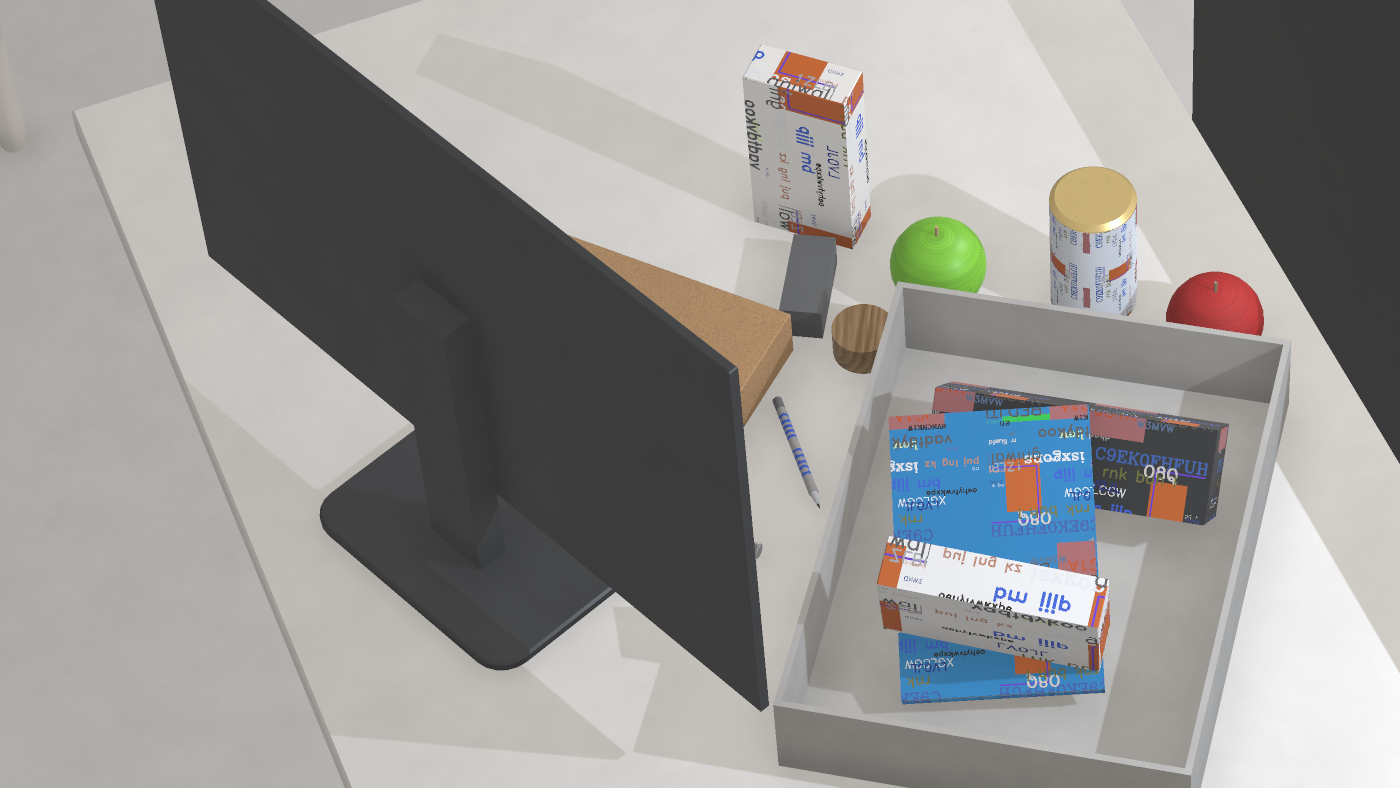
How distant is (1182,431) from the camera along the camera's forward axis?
147.21 inches

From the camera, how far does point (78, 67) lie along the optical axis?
509.8cm

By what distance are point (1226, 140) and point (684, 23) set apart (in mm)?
667

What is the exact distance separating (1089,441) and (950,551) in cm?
16.9

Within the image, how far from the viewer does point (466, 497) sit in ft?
12.30

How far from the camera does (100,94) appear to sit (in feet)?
16.64

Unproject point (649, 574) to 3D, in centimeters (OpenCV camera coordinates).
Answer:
(-3.6, 12.8, 364.2)

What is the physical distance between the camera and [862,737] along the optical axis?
143.44 inches

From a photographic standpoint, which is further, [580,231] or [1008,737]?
[580,231]

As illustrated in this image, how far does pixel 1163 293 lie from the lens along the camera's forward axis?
3952 mm

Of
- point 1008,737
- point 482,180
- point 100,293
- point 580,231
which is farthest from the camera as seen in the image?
point 100,293

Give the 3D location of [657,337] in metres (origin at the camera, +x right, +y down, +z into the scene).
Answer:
(-0.028, -0.037, 3.393)

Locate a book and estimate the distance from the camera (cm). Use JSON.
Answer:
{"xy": [999, 512], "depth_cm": 372.7}

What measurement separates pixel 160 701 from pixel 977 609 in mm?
1198

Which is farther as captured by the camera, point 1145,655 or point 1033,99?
point 1033,99

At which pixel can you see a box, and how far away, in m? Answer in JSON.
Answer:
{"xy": [807, 145], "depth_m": 3.924}

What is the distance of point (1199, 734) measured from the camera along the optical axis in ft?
11.81

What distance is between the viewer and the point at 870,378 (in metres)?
3.82

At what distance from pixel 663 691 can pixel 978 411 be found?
12.11 inches
